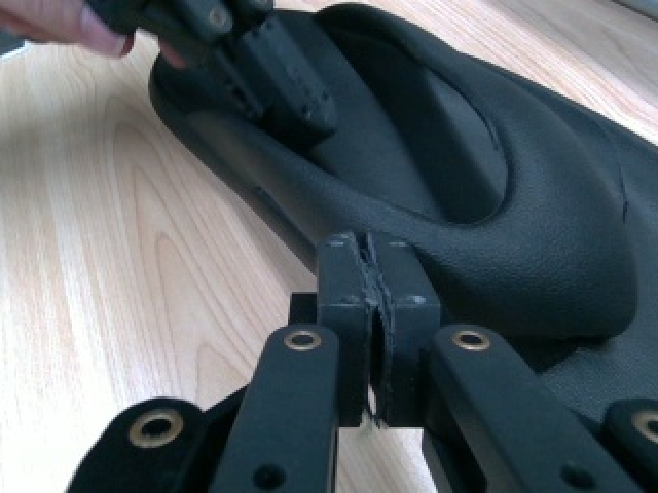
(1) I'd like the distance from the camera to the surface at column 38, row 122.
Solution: 26.0 centimeters
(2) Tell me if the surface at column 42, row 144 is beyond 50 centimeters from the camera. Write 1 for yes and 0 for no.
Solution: 0
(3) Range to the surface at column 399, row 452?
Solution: 13.3 centimeters
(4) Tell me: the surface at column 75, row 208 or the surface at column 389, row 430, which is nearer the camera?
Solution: the surface at column 389, row 430
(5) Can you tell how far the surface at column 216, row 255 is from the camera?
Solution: 18.4 centimeters
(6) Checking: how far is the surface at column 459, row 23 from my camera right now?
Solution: 23.3 centimeters
